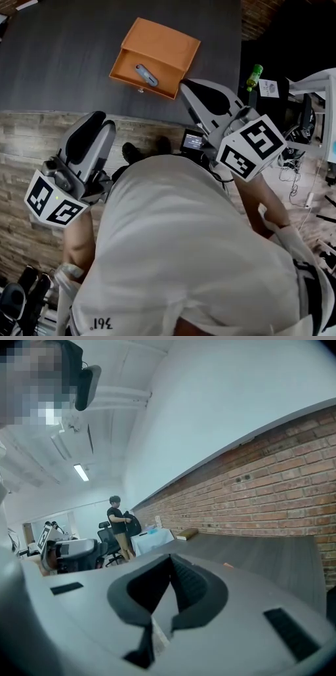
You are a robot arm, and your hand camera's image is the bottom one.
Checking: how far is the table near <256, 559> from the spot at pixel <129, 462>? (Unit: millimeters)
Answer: 3066
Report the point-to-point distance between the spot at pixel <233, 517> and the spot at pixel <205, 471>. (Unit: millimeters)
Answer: 466
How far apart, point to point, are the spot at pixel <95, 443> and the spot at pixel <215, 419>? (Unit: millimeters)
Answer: 2768
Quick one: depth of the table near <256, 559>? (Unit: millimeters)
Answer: 378
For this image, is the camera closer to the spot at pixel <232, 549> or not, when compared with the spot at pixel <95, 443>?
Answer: Yes.
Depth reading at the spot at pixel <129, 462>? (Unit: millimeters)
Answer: 2527
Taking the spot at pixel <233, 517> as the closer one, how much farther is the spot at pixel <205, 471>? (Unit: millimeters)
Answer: 118
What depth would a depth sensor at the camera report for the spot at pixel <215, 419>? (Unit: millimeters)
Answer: 487
